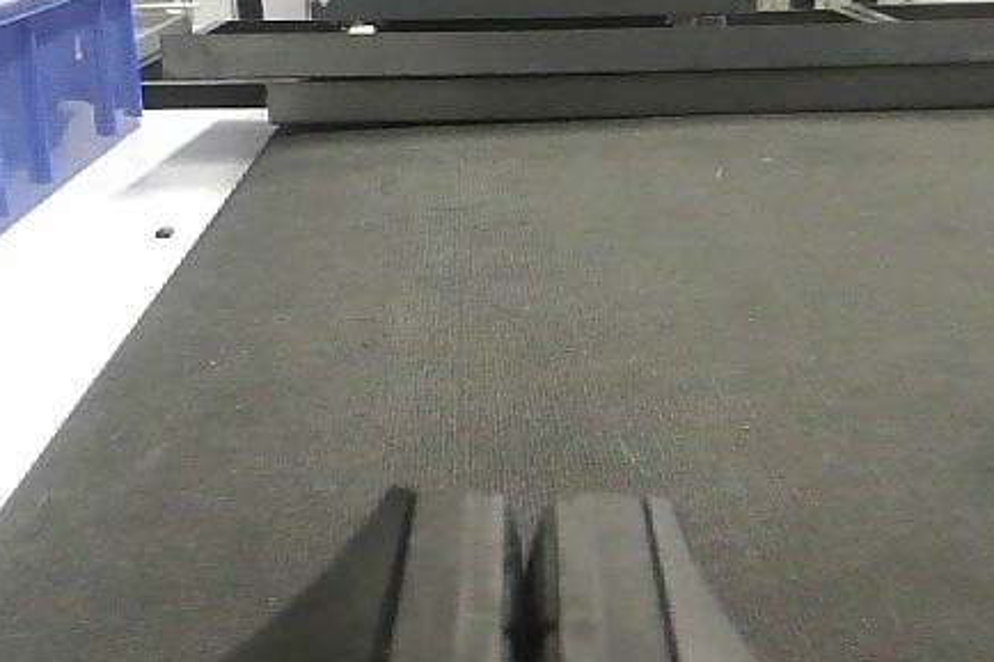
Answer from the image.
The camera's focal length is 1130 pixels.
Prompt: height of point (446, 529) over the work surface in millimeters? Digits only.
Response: 155

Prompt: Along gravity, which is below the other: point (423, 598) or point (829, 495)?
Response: point (829, 495)

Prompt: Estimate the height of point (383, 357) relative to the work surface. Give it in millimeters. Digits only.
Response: 0

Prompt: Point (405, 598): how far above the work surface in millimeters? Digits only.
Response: 156

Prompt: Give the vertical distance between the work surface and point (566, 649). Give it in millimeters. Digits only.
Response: 155

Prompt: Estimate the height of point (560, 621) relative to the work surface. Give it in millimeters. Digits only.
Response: 155

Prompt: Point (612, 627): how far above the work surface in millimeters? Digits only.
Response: 154

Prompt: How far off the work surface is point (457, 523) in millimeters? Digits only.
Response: 155

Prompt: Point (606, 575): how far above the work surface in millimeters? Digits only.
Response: 154

